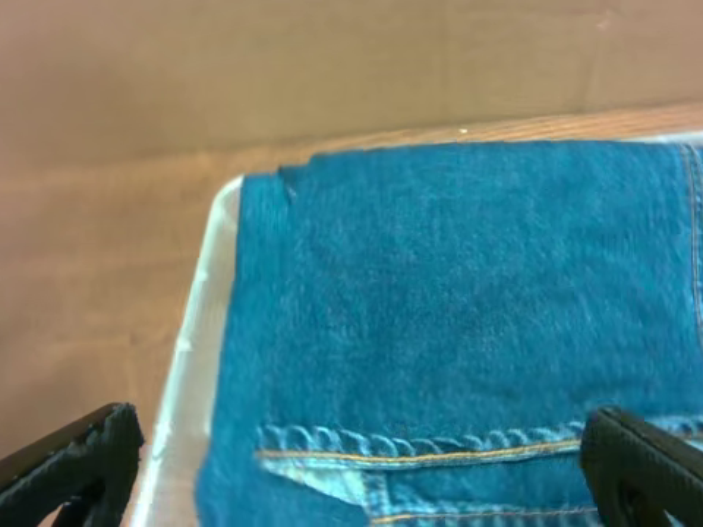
### What left-right shift would put the TCP in line with the blue cloth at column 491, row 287?
[A] 0.08 meters left
[B] 0.08 meters right
[B]

### From the fingertips, how far forward (along the gripper axis) is the blue cloth?
[A] 0.02 meters
[B] 0.17 meters
[C] 0.05 meters
[D] 0.09 meters
[B]

